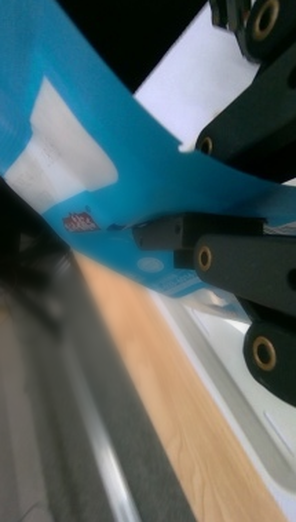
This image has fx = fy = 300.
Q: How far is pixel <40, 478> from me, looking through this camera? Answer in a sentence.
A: The camera sees pixel <40, 478> at a depth of 49.3 inches.
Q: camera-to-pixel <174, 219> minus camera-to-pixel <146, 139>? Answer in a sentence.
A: The depth of pixel <174, 219> minus the depth of pixel <146, 139> comes out to 0.8 inches.
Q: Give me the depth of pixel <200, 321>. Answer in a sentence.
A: The photo places pixel <200, 321> at a depth of 12.3 inches.
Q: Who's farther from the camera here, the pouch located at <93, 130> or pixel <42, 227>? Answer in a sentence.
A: Comparing pixel <42, 227> and the pouch located at <93, 130>, the more distant object is pixel <42, 227>.
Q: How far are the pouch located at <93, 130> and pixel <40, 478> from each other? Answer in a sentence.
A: The direct distance between the pouch located at <93, 130> and pixel <40, 478> works out to 61.5 inches.
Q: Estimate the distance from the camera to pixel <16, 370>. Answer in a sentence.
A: Pixel <16, 370> has a depth from the camera of 61.5 inches.
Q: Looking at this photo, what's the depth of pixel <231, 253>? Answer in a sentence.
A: Measured from the camera, pixel <231, 253> is 2.5 inches away.
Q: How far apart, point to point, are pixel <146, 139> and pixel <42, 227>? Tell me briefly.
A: Straight-line distance, pixel <146, 139> to pixel <42, 227>: 59.1 inches.
